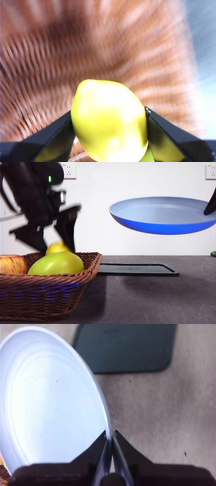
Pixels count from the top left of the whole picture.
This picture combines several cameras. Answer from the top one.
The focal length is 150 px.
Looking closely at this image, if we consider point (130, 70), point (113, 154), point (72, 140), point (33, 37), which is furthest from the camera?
point (130, 70)

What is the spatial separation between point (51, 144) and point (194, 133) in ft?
0.54

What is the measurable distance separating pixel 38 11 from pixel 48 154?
119mm

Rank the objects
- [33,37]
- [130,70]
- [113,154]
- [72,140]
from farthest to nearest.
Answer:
[130,70], [33,37], [72,140], [113,154]

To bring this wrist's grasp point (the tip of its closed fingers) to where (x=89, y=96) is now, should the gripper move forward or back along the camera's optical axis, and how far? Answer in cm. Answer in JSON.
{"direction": "back", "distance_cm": 2.8}

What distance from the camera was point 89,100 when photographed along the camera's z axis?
10.3cm

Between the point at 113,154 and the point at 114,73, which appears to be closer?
the point at 113,154

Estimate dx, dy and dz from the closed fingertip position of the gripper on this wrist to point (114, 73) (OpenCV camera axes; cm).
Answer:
(0.6, -3.7, 6.4)

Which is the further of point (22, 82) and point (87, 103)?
point (22, 82)

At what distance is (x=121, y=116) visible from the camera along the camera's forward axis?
0.10 meters

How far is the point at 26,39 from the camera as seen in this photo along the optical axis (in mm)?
159

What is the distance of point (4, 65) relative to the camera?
0.16m

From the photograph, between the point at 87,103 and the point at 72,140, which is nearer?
the point at 87,103

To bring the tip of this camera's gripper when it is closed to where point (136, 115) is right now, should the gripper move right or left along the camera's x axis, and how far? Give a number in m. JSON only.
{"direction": "right", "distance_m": 0.018}

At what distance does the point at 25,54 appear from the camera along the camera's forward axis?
165mm

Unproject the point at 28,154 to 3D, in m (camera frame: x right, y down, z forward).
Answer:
(-0.037, 0.032, 0.068)

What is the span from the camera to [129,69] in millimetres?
195

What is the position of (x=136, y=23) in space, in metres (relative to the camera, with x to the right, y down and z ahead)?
(0.029, -0.065, 0.173)

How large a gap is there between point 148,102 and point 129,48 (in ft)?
0.24

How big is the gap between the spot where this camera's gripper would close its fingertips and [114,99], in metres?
0.03

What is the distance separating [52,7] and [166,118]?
0.17 meters

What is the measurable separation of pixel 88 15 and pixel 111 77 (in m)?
0.08

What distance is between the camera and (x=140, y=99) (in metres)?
0.20

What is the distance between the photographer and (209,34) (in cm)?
24.6

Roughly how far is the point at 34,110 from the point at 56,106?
0.90 inches

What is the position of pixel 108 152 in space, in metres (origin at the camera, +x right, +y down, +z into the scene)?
(-0.002, 0.044, 0.096)

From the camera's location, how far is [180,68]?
0.545ft
